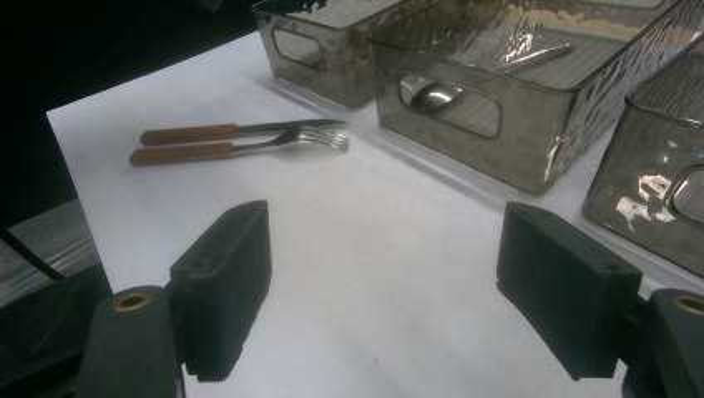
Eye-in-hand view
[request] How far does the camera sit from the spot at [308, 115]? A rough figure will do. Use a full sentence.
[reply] The range from the camera to the spot at [308, 115] is 35 cm.
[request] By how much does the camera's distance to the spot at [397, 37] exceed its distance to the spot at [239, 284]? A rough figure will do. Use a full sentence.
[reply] Measured from the camera, the spot at [397, 37] sits behind the spot at [239, 284] by 21 cm.
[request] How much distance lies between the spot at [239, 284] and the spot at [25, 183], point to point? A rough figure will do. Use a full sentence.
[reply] The segment joining the spot at [239, 284] and the spot at [25, 183] has a length of 141 cm.
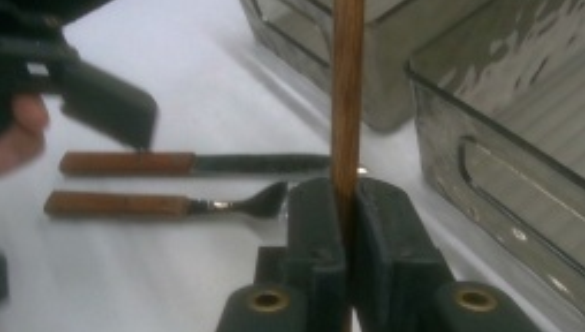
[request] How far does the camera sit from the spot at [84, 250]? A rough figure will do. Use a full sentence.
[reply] The range from the camera to the spot at [84, 250] is 29 cm.
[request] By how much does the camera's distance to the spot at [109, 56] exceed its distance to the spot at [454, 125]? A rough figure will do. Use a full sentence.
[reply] Measured from the camera, the spot at [109, 56] sits behind the spot at [454, 125] by 22 cm.
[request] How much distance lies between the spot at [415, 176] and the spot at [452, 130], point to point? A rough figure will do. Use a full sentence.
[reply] The segment joining the spot at [415, 176] and the spot at [452, 130] has a length of 7 cm.
